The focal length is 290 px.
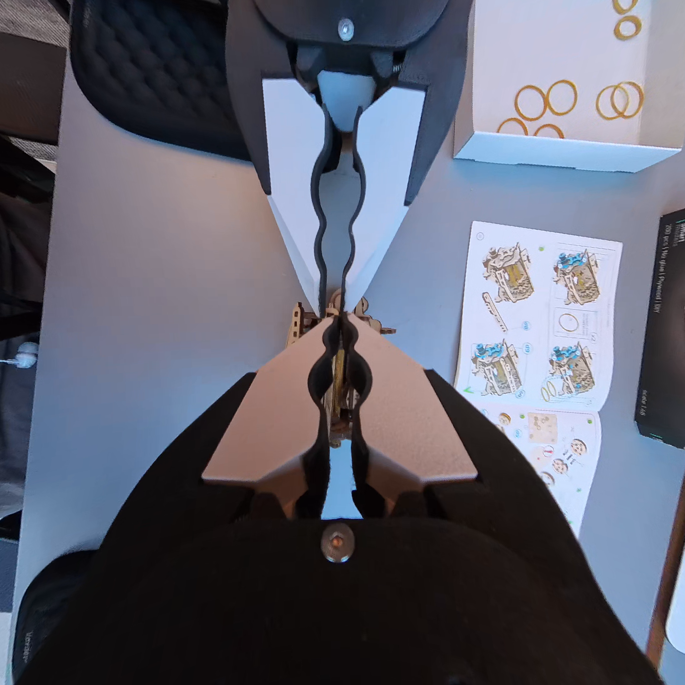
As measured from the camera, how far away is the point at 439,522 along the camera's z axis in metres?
0.053

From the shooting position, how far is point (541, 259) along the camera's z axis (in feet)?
0.822

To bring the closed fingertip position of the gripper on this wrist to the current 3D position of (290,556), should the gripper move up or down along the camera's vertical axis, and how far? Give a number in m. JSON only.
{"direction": "down", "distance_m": 0.049}

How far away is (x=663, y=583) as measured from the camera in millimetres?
286

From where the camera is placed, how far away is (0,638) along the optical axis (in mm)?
919

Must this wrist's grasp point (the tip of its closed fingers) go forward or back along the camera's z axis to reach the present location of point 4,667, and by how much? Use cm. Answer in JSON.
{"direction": "forward", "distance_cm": 74.3}

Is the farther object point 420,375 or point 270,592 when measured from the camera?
point 420,375

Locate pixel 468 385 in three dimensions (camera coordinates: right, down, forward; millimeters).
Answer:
(109, 37, 248)

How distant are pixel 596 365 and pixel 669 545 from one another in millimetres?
206

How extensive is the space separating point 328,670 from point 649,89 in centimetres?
42.0

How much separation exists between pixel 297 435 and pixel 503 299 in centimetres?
24.0

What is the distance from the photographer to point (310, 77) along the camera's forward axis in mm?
116

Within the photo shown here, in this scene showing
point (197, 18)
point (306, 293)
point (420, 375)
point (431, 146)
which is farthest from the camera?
point (197, 18)

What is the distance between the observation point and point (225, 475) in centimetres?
6.5

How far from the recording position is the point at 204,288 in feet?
0.750

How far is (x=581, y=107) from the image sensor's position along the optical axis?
0.799 feet

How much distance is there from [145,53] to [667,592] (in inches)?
25.48

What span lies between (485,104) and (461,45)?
0.573 ft

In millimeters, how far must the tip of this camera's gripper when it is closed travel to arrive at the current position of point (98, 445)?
228

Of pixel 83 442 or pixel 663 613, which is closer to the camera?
pixel 83 442

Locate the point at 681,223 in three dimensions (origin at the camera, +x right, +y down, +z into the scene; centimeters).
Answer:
(28.5, -10.0, 24.2)

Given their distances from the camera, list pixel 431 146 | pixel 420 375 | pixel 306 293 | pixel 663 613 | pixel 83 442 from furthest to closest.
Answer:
1. pixel 663 613
2. pixel 83 442
3. pixel 306 293
4. pixel 431 146
5. pixel 420 375

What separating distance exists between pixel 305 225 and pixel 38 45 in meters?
0.417

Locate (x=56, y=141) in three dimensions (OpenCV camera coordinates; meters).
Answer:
(-0.303, -0.213, 0.304)

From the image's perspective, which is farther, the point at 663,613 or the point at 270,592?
the point at 663,613

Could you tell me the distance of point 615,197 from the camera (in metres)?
0.253

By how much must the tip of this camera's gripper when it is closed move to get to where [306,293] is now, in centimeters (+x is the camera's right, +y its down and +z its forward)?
(-1.8, -1.3, 0.3)
